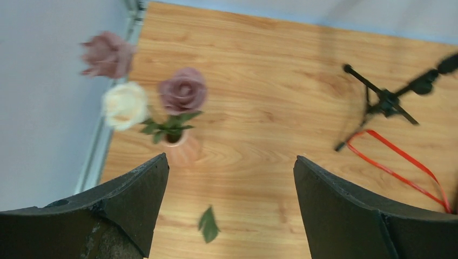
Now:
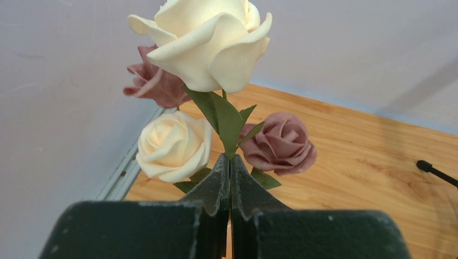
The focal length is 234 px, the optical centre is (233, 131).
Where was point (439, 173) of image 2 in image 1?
[354, 73]
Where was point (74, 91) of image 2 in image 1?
[41, 59]
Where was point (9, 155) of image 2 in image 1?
[18, 121]
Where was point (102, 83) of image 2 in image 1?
[60, 43]
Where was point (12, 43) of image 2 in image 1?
out of view
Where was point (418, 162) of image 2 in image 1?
[344, 66]
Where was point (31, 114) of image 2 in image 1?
[18, 87]
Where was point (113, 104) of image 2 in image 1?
[76, 58]
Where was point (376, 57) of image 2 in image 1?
out of view
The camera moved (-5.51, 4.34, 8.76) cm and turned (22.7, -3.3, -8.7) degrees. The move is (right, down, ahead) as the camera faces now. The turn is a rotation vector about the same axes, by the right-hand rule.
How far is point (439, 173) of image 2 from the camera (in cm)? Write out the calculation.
Same point in image 1: (354, 73)
Lens distortion: small
Corrected for the turn = (354, 73) rotated by (-22.7, 3.3, 8.7) degrees = (372, 187)
Parallax in x = 372 - 439 = -67 px
Pixels from centre = 372 - 233 = 139 px
Depth = (focal length × move right - pixels from centre × move ahead) / parallax = (234 × (-5.51) - 139 × 8.76) / (-67) = (-1289.34 - 1217.64) / (-67) = -2506.98 / (-67) = 37.4 cm
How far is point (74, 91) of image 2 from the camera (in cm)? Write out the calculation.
Same point in image 1: (41, 59)
Lens distortion: small
Corrected for the turn = (41, 59) rotated by (-22.7, 3.3, 8.7) degrees = (78, 130)
Parallax in y = 130 - 91 = 39 px
Pixels from centre = 130 - 131 = -1 px
Depth = (focal length × move down - pixels from centre × move ahead) / parallax = (234 × 4.34 - (-1) × 8.76) / 39 = (1015.56 - (-8.76)) / 39 = 1024.32 / 39 = 26.3 cm
